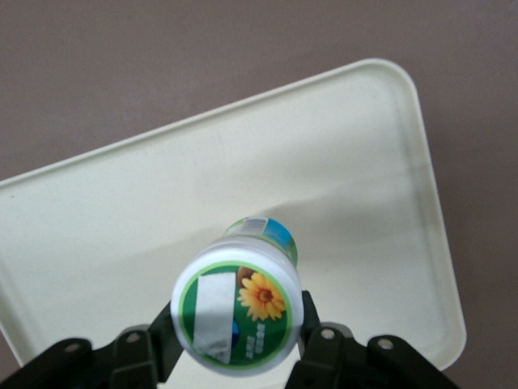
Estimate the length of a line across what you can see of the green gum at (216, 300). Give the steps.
Actual span ~ 5.3 cm
Edge pixels: (170, 306), (300, 290)
Span in pixels = sqrt((300 - 170)**2 + (306 - 290)**2) = 131 px
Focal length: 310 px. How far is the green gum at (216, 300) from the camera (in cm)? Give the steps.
Depth = focal length * actual span / span in pixels = 310 * 5.3 / 131 = 12.5 cm
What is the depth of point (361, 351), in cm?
10.2
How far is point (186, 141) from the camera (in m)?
0.246
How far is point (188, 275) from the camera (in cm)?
12.4
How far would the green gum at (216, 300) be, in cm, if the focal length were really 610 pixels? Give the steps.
Depth = focal length * actual span / span in pixels = 610 * 5.3 / 131 = 24.7 cm
